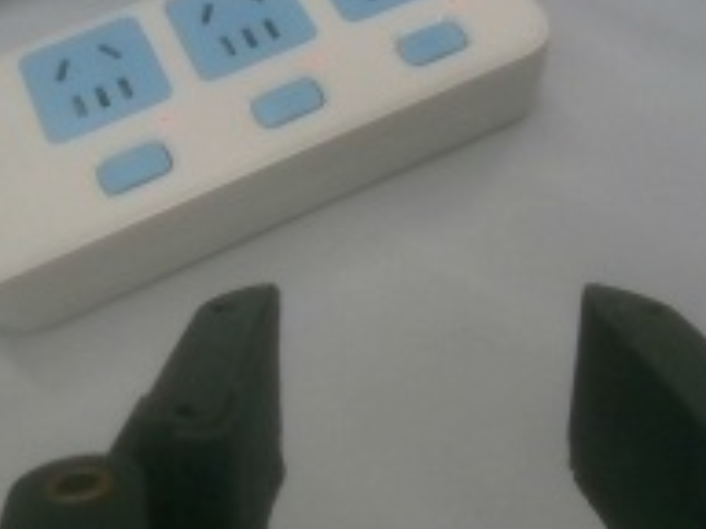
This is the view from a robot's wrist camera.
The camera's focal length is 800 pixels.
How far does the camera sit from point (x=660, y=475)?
0.078 metres
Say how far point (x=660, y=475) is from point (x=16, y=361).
0.178 metres
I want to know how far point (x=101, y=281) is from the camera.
0.206 metres
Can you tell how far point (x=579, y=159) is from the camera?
0.232 metres
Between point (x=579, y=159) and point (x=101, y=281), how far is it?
0.137 metres
